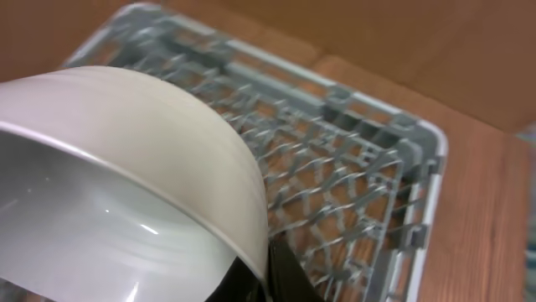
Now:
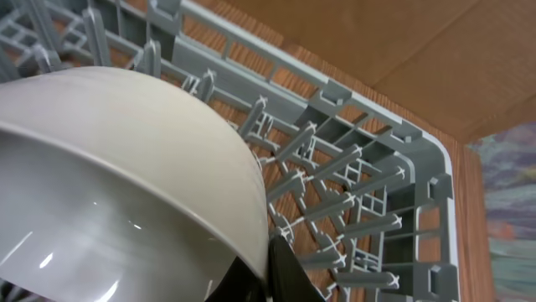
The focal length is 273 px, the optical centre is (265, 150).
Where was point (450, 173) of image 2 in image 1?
[442, 154]
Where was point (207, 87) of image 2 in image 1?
[244, 96]
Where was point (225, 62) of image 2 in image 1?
[258, 78]
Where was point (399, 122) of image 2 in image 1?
[399, 112]
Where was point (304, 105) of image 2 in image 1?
[321, 103]
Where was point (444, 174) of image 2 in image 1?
[437, 155]
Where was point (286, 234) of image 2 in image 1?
[300, 197]
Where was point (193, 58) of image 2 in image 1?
[241, 76]
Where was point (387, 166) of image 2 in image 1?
[398, 151]
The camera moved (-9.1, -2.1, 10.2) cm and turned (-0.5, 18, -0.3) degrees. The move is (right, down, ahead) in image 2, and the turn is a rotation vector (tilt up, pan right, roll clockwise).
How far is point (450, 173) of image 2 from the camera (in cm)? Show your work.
Same point in image 1: (442, 154)
Lens distortion: small
Corrected for the turn = (442, 154) rotated by (0.5, -18, 0.3) degrees = (338, 152)
Parallax in x = 338 - 450 = -112 px
Pixels from centre = 338 - 265 = 73 px
Depth = (focal length · move right - pixels from centre · move ahead) / parallax = (273 · (-9.1) - 73 · 10.2) / (-112) = (-2484.3 - 744.6) / (-112) = -3228.9 / (-112) = 28.8 cm
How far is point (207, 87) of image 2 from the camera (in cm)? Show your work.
Same point in image 1: (244, 96)
Lens distortion: small
Corrected for the turn = (244, 96) rotated by (0.5, -18, 0.3) degrees = (153, 89)
Parallax in x = 153 - 207 = -54 px
Pixels from centre = 153 - 265 = -112 px
Depth = (focal length · move right - pixels from centre · move ahead) / parallax = (273 · (-9.1) - (-112) · 10.2) / (-54) = (-2484.3 - (-1142.4)) / (-54) = -1341.9 / (-54) = 24.9 cm
